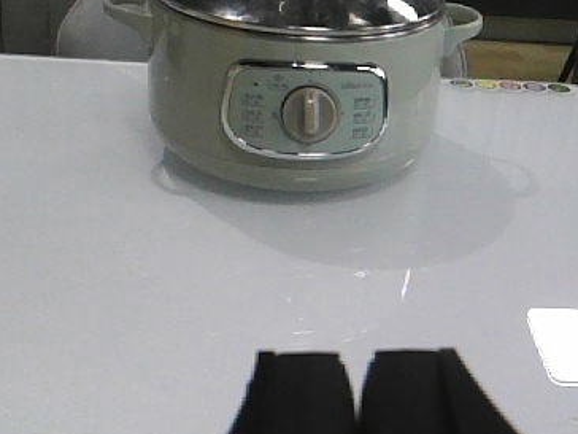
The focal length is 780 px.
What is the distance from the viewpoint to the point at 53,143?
693 mm

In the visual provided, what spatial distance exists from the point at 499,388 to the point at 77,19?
0.681 metres

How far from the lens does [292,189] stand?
607 millimetres

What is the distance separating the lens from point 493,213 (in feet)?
2.048

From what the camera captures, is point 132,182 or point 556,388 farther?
point 132,182

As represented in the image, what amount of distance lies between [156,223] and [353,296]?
164 millimetres

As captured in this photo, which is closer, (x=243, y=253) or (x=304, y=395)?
(x=304, y=395)

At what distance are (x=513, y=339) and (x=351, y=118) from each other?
19.5cm

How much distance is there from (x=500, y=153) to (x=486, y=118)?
79 mm

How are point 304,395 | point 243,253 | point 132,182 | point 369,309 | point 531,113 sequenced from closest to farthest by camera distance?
1. point 304,395
2. point 369,309
3. point 243,253
4. point 132,182
5. point 531,113

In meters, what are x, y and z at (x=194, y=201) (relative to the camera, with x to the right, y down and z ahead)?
(-0.074, -0.013, 0.620)

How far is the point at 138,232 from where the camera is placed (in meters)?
0.576

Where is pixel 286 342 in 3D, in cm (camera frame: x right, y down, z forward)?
(-0.1, 7.5, 47.3)

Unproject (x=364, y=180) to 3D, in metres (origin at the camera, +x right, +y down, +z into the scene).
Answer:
(0.060, -0.029, 0.615)

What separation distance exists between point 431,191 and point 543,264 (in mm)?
124

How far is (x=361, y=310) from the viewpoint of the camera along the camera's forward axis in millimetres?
503

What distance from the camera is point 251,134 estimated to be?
57.1cm

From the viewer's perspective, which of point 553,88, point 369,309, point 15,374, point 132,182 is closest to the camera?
point 15,374

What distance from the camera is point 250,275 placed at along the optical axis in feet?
1.754

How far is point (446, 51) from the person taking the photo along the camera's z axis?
0.644 meters

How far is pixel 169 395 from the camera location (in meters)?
0.434

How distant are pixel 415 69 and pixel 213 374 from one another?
281 mm

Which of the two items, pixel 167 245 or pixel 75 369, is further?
pixel 167 245
